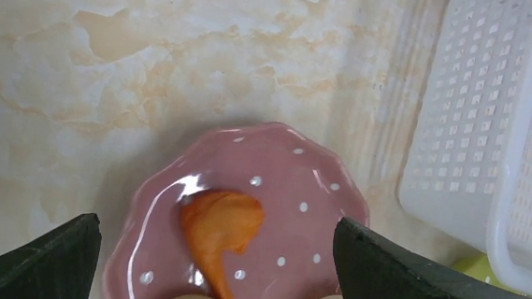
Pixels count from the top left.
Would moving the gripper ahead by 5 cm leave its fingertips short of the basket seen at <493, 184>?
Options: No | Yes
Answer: Yes
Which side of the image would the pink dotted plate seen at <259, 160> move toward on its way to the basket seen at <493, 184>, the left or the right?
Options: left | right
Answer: right
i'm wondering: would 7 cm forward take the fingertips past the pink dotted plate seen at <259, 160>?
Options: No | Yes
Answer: No
